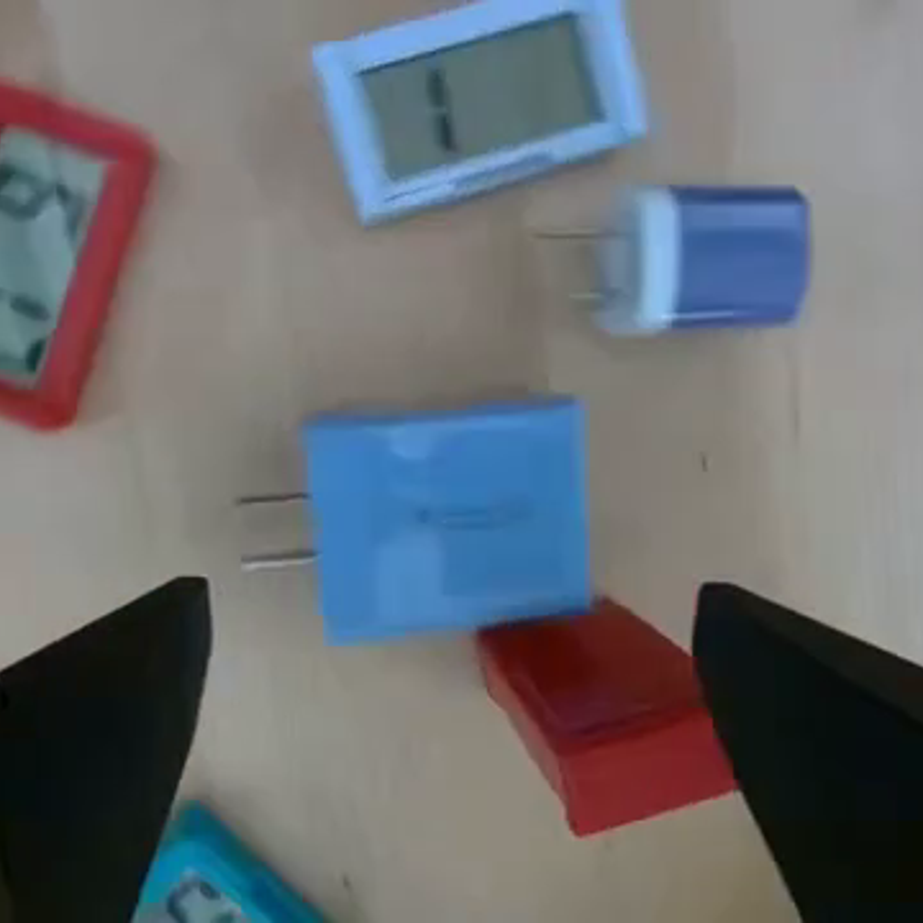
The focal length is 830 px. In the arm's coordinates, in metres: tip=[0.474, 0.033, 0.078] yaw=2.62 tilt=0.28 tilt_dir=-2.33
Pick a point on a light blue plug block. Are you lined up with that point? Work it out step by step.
Light blue plug block: pixel (439, 514)
Where the gripper would land: (406, 549)
Offset right in the image: about 0.007 m
Offset up in the image: about 0.006 m
Image right, in the arm's axes = (cos(yaw), sin(yaw)) = (cos(2.62), sin(2.62)) = (-0.867, 0.498)
Image up, in the arm's axes = (-sin(yaw), cos(yaw)) = (-0.498, -0.867)
Move = offset right * image right + offset up * image up = 0.007 * (-0.867, 0.498) + 0.006 * (-0.498, -0.867) = (-0.009, -0.002) m
Goal = tip + move = (0.474, 0.033) + (-0.009, -0.002) = (0.465, 0.031) m
Length of the move = sqrt((-0.009)^2 + (-0.002)^2) = 0.009 m
Lined up (within 0.02 m)? 0.009 < 0.02, so yes
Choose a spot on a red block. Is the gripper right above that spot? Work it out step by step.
Red block: pixel (606, 719)
Where the gripper would land: (406, 549)
Offset right in the image: about 0.032 m
Offset up in the image: about -0.026 m
Image right, in the arm's axes = (cos(yaw), sin(yaw)) = (cos(2.62), sin(2.62)) = (-0.867, 0.498)
Image up, in the arm's axes = (-sin(yaw), cos(yaw)) = (-0.498, -0.867)
Move = offset right * image right + offset up * image up = 0.032 * (-0.867, 0.498) + (-0.026) * (-0.498, -0.867) = (-0.015, 0.038) m
Goal = tip + move = (0.474, 0.033) + (-0.015, 0.038) = (0.459, 0.071) m
Length of the move = sqrt((-0.015)^2 + 0.038^2) = 0.041 m
Lined up (within 0.02 m)? 0.041 >= 0.02, so no
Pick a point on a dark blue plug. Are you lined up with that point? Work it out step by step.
Dark blue plug: pixel (711, 257)
Where the gripper would land: (406, 549)
Offset right in the image: about 0.059 m
Offset up in the image: about 0.056 m
Image right, in the arm's axes = (cos(yaw), sin(yaw)) = (cos(2.62), sin(2.62)) = (-0.867, 0.498)
Image up, in the arm's axes = (-sin(yaw), cos(yaw)) = (-0.498, -0.867)
Move = offset right * image right + offset up * image up = 0.059 * (-0.867, 0.498) + 0.056 * (-0.498, -0.867) = (-0.079, -0.019) m
Goal = tip + move = (0.474, 0.033) + (-0.079, -0.019) = (0.395, 0.014) m
Length of the move = sqrt((-0.079)^2 + (-0.019)^2) = 0.081 m
Lined up (within 0.02 m)? 0.081 >= 0.02, so no
